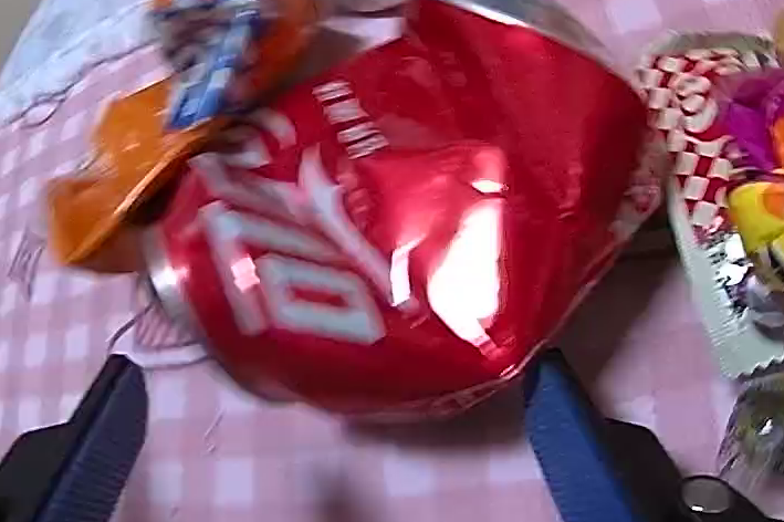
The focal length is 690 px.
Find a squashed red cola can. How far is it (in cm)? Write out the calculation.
Location: (400, 227)
Edge pixels: (227, 369), (608, 60)
Apparent span = sqrt((608 - 227)**2 + (369 - 60)**2) = 491 px
Real span ~ 8.7 cm
Distance from the camera = focal length * real span / apparent span = 690 * 8.7 / 491 = 12.2 cm
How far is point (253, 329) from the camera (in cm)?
11.8
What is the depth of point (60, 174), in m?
0.27
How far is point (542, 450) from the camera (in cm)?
10.4
